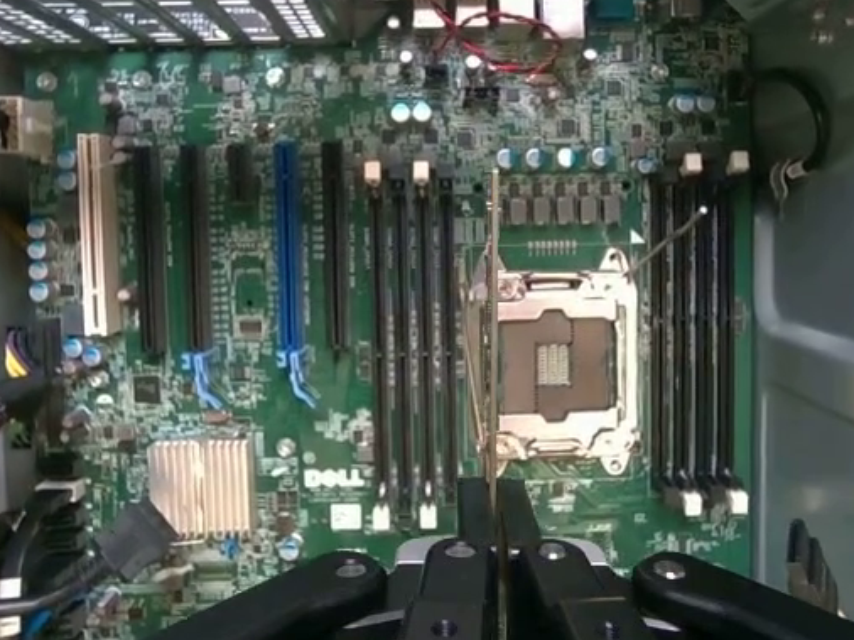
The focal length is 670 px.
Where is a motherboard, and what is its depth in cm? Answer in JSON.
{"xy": [259, 232], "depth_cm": 29.8}
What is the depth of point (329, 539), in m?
0.30
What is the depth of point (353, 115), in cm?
29.7
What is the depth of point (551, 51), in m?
0.29
